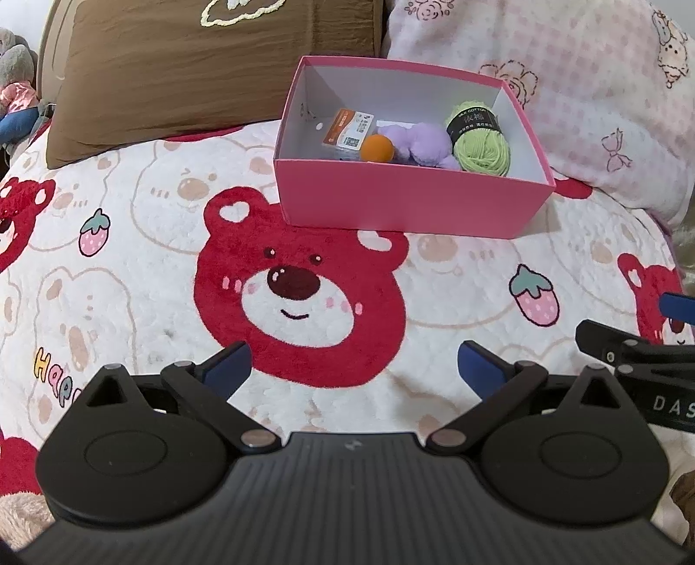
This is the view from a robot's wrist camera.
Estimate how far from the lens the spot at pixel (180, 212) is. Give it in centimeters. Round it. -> 37
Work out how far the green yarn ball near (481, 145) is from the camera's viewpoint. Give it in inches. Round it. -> 14
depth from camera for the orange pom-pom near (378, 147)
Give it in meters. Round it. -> 0.36
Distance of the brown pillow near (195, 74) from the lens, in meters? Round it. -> 0.37
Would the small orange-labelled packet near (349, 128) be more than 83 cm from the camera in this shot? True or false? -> False
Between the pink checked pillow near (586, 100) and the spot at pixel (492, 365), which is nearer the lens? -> spot at pixel (492, 365)
